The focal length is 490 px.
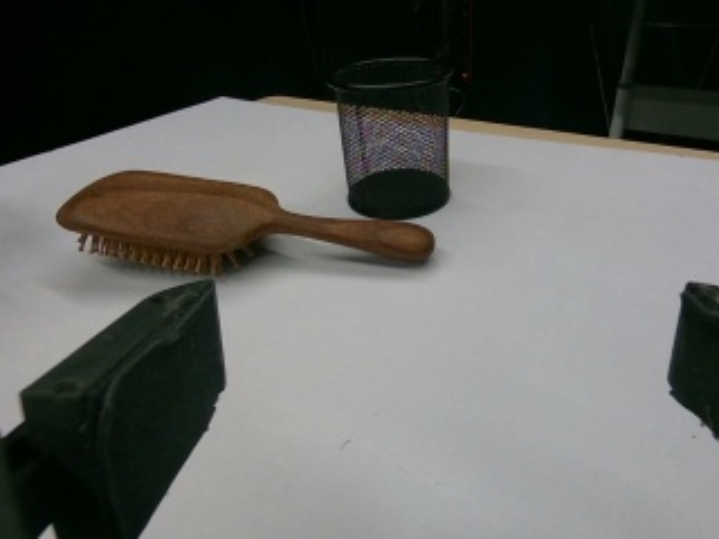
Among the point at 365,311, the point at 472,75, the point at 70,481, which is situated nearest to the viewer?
the point at 70,481

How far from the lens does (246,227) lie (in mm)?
308

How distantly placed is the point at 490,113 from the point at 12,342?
2049 millimetres

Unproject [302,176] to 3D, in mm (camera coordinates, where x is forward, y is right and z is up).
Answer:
(450, -51, 85)

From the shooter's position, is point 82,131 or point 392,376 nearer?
point 392,376

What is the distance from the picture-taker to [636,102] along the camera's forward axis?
1480 mm

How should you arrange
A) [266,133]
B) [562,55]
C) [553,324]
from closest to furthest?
[553,324]
[266,133]
[562,55]

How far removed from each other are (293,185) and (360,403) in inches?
10.19

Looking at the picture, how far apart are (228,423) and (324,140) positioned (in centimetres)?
36.6

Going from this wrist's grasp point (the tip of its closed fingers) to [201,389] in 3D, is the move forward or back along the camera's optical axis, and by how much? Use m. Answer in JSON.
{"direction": "back", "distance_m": 0.033}

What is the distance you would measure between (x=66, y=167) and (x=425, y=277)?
423 mm

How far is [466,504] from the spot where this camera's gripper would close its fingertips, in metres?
0.105

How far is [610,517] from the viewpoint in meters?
0.164

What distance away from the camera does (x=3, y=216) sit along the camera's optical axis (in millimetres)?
434

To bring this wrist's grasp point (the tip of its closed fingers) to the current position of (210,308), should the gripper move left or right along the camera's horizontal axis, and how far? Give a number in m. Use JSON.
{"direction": "left", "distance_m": 0.042}

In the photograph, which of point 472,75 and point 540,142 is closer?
point 540,142

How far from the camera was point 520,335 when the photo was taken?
245 mm

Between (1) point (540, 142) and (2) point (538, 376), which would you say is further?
(1) point (540, 142)

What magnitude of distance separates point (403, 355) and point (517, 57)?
192.8 cm

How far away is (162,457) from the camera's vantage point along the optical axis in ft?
0.226

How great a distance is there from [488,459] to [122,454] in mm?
161

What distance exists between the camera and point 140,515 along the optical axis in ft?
0.211

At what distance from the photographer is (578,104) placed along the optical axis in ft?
5.811

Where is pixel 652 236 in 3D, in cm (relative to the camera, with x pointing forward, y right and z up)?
(30.7, 19.4, 2.2)

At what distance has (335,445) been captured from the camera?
20.4 centimetres

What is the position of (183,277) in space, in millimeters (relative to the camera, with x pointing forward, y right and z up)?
(325, -113, -5)

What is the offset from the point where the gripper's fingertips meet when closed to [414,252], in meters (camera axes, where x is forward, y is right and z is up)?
(0.186, 0.015, 0.017)
